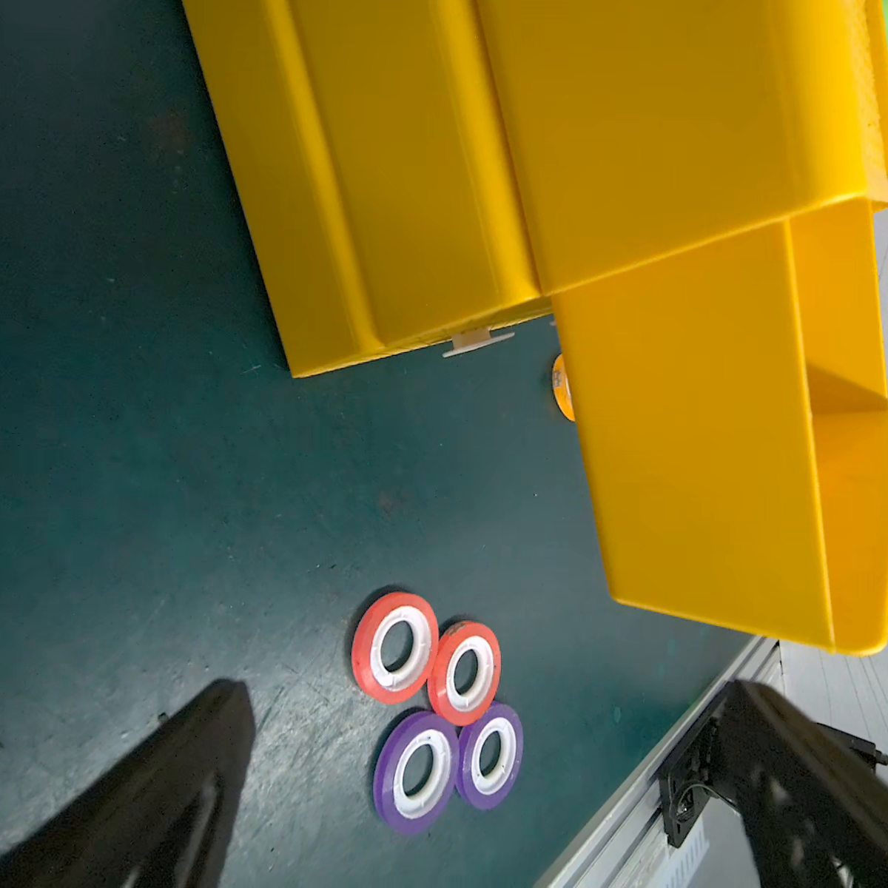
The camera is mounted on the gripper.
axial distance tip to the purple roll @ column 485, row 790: 11.3 cm.
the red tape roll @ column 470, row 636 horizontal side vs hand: Left.
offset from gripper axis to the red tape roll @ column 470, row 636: Left 1.2 cm and down 14.8 cm.
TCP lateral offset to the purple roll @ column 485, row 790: Left 0.3 cm.
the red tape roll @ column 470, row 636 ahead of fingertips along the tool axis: 15.0 cm.
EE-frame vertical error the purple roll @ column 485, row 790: Down 22.9 cm.
